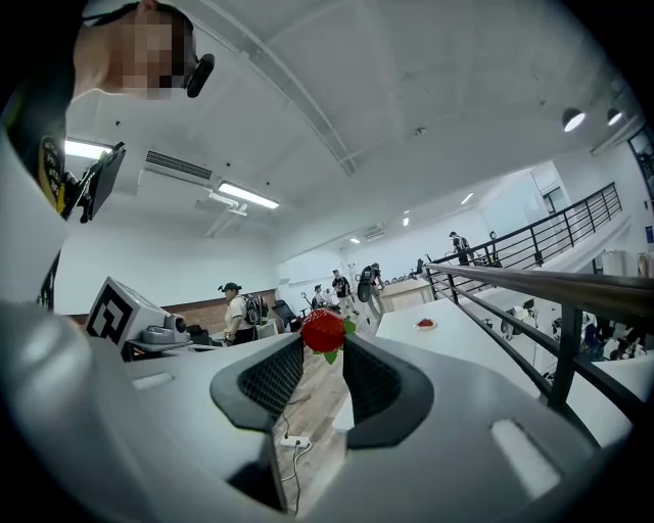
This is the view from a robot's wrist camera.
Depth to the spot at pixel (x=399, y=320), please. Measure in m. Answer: 1.10m
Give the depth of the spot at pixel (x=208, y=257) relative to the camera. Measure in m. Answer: 2.77m
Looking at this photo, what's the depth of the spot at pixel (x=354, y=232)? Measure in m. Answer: 3.37m
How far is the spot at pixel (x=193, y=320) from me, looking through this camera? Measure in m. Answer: 2.19m
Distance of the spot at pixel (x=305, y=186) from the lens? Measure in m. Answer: 3.31m
